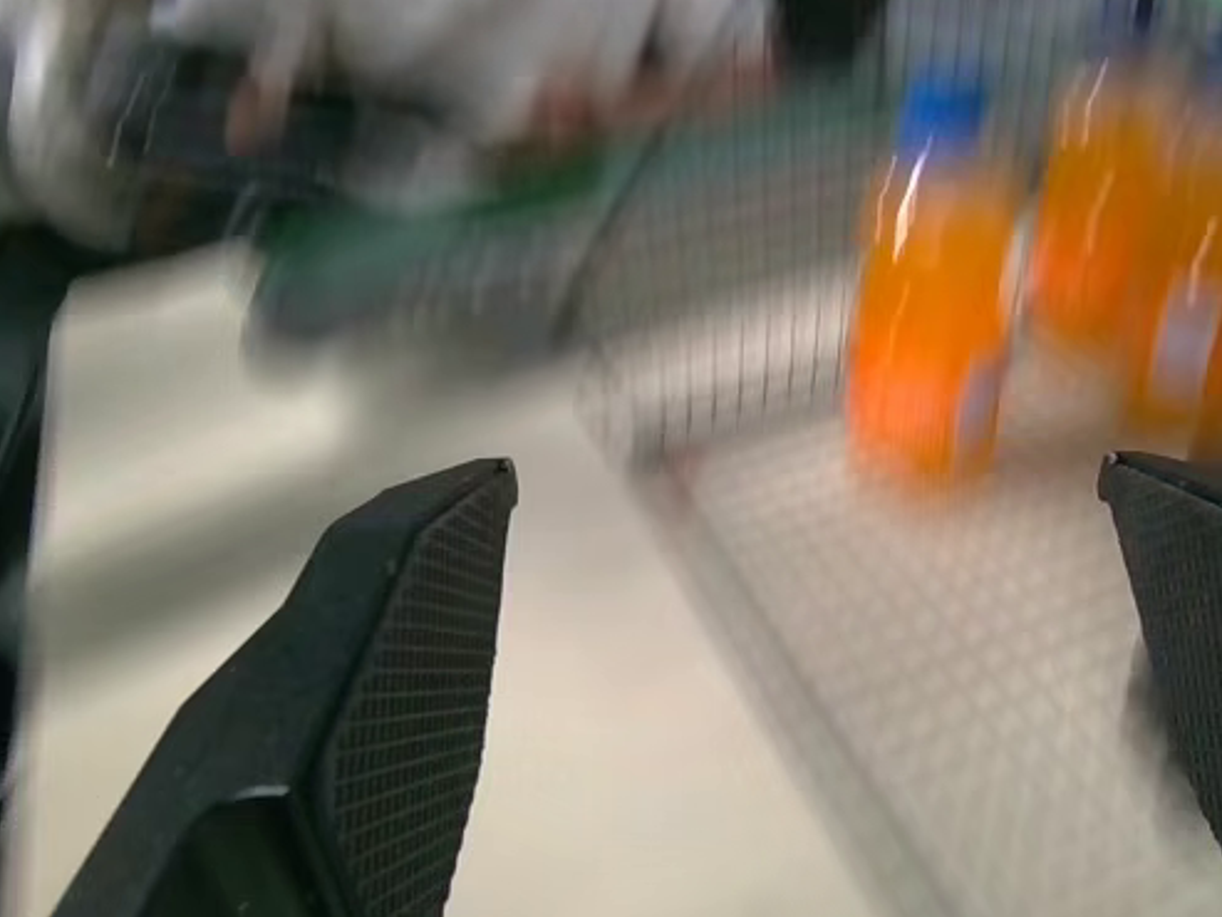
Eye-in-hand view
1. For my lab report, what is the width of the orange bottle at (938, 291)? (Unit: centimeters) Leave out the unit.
5.9
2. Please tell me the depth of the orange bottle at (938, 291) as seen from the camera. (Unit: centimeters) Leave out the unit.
36.0
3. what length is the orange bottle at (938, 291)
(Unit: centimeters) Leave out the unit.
15.1
